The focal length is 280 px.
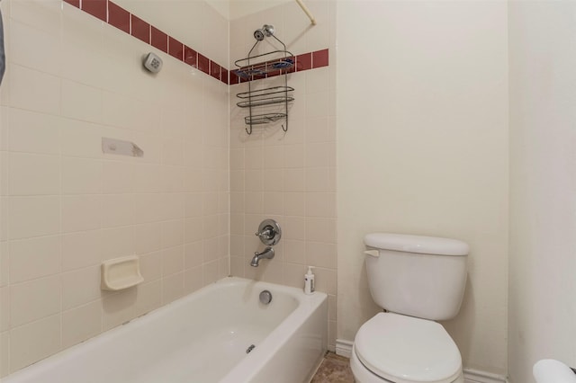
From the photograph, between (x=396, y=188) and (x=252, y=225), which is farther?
(x=252, y=225)

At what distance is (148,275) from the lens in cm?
136

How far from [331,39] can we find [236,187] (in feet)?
3.53

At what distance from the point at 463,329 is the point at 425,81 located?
1.26 metres

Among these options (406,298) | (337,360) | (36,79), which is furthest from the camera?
(337,360)

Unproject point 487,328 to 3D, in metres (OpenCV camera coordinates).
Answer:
(0.96, 0.66, 1.35)

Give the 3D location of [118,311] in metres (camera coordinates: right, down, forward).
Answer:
(-0.74, 0.52, 1.23)

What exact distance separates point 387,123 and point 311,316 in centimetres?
108

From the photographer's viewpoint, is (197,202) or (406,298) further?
(197,202)

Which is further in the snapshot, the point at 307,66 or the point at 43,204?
the point at 307,66

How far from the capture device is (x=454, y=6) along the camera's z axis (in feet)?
4.50

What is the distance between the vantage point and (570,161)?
0.67 meters

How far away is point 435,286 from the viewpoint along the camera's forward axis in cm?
124

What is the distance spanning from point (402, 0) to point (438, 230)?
1.20 metres

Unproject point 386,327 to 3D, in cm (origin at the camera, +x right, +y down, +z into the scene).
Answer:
(40, 56, 115)

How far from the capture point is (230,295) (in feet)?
5.80

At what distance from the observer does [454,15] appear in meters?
1.37

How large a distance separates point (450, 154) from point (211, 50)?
1.49 m

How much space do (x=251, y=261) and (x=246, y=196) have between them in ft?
1.37

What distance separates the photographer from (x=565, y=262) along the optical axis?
0.69 metres

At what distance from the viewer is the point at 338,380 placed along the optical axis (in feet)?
4.66

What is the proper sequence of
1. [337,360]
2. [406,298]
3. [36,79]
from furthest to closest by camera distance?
[337,360] > [406,298] > [36,79]

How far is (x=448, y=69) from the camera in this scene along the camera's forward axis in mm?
1389
